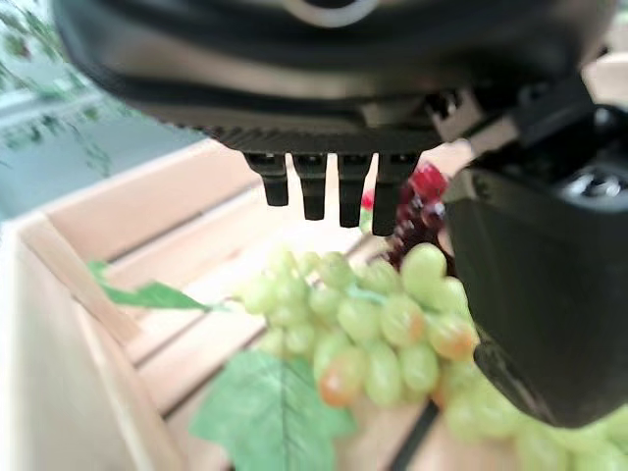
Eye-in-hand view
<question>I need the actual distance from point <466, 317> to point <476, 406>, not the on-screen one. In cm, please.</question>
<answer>About 4 cm apart.</answer>
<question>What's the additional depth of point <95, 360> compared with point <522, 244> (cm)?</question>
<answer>Depth difference is 10 cm.</answer>
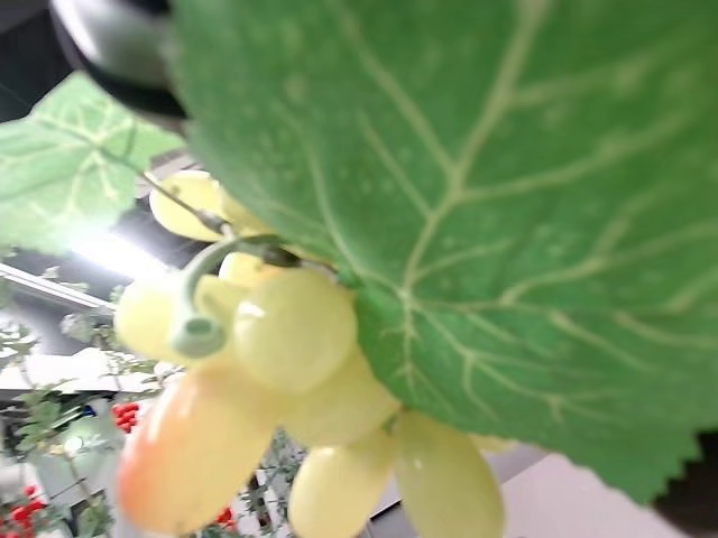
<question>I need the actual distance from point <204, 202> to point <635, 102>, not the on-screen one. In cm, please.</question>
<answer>About 11 cm apart.</answer>
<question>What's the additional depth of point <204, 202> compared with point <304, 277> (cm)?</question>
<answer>Depth difference is 3 cm.</answer>
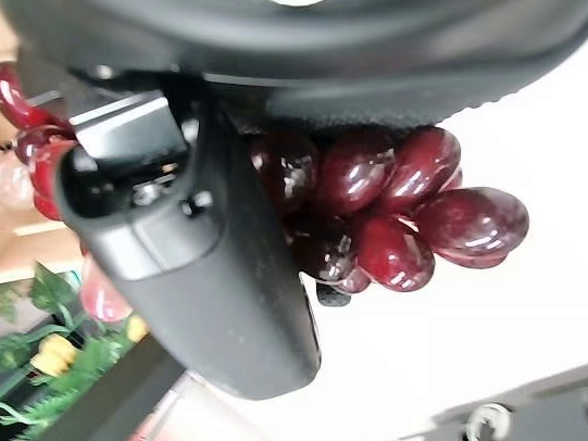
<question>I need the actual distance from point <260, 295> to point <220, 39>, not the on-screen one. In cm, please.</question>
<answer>About 4 cm apart.</answer>
